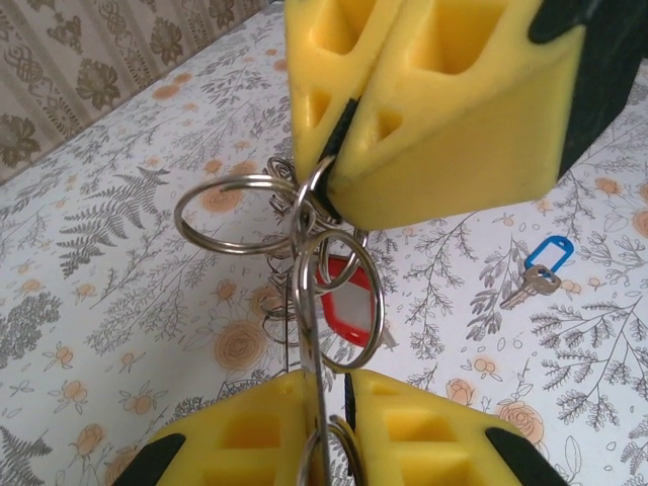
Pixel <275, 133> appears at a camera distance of 476 mm.
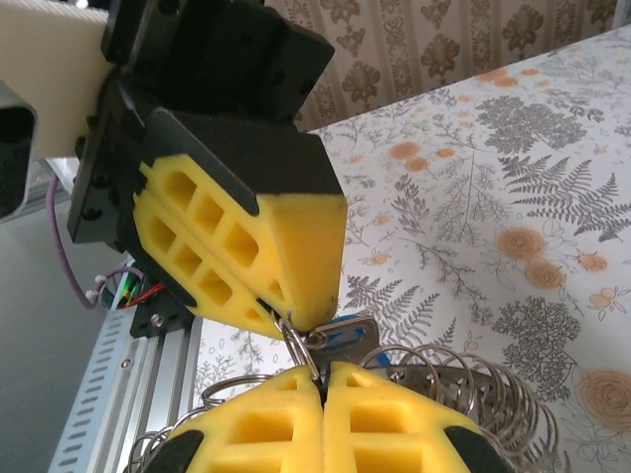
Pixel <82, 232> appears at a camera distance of 141 mm.
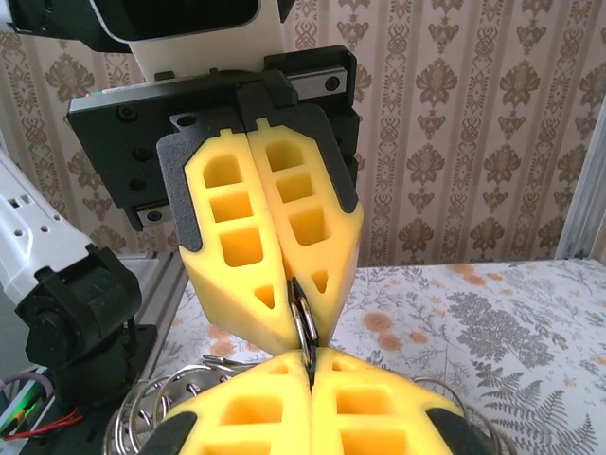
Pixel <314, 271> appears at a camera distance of 99 mm.
